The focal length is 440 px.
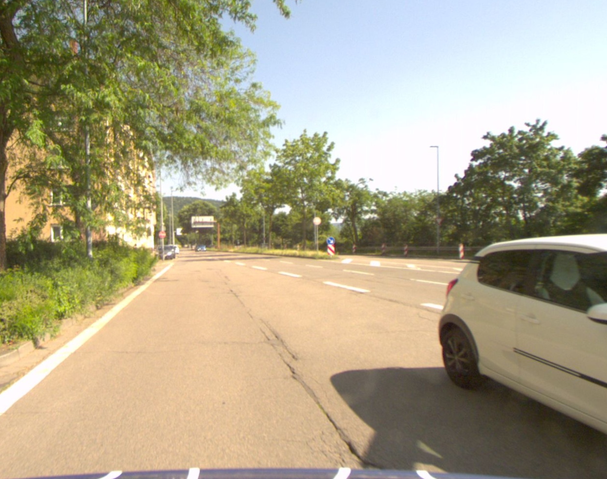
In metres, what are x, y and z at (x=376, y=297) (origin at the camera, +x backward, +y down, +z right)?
(-13.10, 1.62, 1.79)

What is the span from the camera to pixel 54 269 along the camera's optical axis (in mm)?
9951

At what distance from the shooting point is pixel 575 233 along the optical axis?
35.0 meters

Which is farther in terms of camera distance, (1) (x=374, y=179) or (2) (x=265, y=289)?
(1) (x=374, y=179)

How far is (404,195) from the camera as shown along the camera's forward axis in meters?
55.0

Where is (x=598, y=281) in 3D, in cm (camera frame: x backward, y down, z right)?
(-350, 28, 185)

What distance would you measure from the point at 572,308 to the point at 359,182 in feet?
201

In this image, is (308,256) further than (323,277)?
Yes

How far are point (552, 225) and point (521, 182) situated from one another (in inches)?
187

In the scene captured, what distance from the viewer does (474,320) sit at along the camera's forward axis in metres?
4.53

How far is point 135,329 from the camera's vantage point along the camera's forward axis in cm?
810

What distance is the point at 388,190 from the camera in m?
64.7

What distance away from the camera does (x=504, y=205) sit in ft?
139

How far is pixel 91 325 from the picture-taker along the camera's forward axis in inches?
337

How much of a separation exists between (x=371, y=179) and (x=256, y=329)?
5710 cm

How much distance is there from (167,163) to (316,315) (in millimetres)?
15839

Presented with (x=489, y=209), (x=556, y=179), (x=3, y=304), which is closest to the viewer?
(x=3, y=304)

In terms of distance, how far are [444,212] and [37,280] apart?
4107 cm

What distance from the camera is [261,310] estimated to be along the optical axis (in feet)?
35.3

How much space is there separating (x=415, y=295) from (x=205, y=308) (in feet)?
19.6

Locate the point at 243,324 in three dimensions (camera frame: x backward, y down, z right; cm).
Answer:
(-890, 171, -129)

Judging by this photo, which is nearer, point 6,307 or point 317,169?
point 6,307

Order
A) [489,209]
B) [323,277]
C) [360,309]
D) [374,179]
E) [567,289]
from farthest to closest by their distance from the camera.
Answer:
[374,179] > [489,209] > [323,277] > [360,309] > [567,289]
